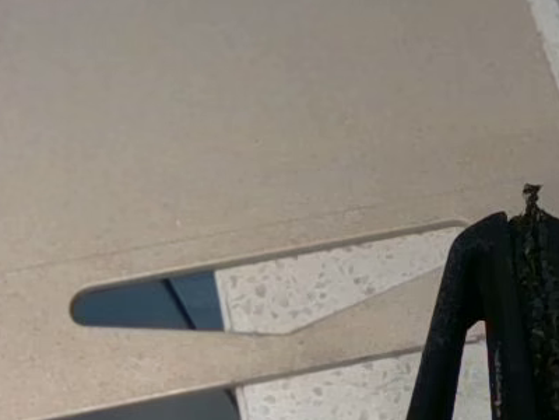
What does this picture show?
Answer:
It shows a flat beige panel with slanted cut-outs that reveal a pale speckled surface and a blue area behind it, while a worn black gripper reaches in from the lower right.
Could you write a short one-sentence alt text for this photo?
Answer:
A close view of a beige panel with long openings, with a black gripper at the right edge.
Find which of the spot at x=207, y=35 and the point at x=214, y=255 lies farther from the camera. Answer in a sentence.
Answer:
Between the spot at x=207, y=35 and the point at x=214, y=255, the one lying at greater depth is the spot at x=207, y=35.
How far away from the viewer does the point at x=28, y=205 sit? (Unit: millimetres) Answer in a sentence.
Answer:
The range from the camera to the point at x=28, y=205 is 366 millimetres.
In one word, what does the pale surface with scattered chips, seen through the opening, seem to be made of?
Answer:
Terrazzo
